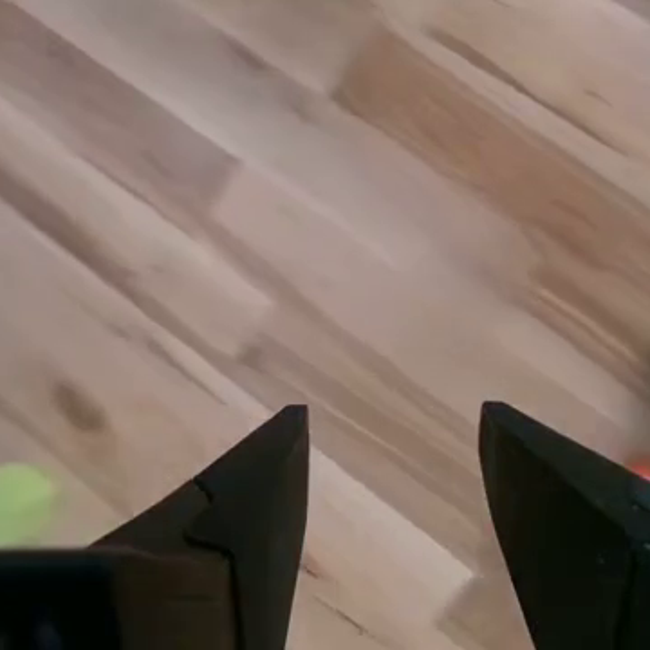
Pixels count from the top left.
**Question:** Of two statements, 'the lime green block at column 8, row 502 is left of the centre' and 'the lime green block at column 8, row 502 is right of the centre', which is true, the second or the first?
**Answer:** the first

**Question:** Does the lime green block at column 8, row 502 appear somewhere other than left of the photo's centre?
**Answer:** no

